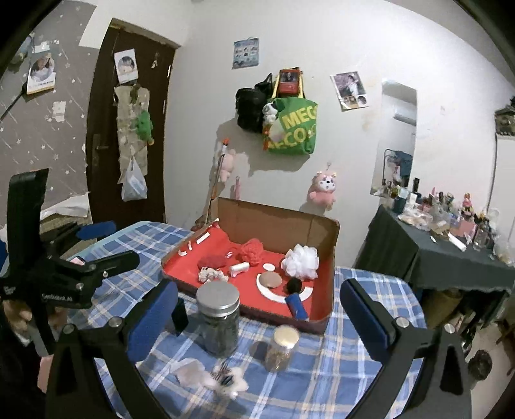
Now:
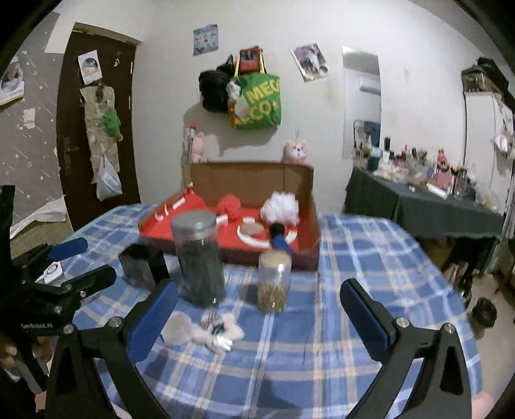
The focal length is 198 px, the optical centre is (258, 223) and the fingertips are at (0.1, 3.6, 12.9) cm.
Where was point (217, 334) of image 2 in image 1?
[225, 385]
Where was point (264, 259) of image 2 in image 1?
[276, 334]
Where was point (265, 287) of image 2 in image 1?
[274, 351]
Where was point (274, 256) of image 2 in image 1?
[286, 331]
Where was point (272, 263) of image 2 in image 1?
[283, 340]
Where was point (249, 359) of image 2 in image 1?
[249, 408]
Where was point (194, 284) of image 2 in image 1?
[211, 337]
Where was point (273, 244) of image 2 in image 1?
[288, 302]
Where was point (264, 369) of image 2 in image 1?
[259, 416]
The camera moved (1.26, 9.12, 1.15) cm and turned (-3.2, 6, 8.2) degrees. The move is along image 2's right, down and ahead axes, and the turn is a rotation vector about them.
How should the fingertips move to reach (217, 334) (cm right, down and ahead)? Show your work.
Same point in image 1: (225, 385)
Lens distortion: too large to triangulate
Estimated depth ≈ 20.4 cm
Right of the camera ≈ -4.8 cm
Down from the camera ≈ 13.1 cm
Offset = (right, down, depth) − fingertips = (-4.8, 13.1, 20.4) − (0.1, 3.6, 12.9) = (-4.9, 9.5, 7.5) cm
If I closed now, would that point be between the fingertips? no
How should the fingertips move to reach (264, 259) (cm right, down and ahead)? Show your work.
Same point in image 1: (276, 334)
Lens distortion: too large to triangulate
Estimated depth ≈ 23.5 cm
Right of the camera = (x − centre x) × depth / focal length = (264 − 258) × 23.5 / 198 = 0.7 cm
Down from the camera = (y − centre y) × depth / focal length = (259 − 223) × 23.5 / 198 = 4.3 cm
Offset = (right, down, depth) − fingertips = (0.7, 4.3, 23.5) − (0.1, 3.6, 12.9) = (0.6, 0.7, 10.6) cm
If I closed now, would that point be between the fingertips? no
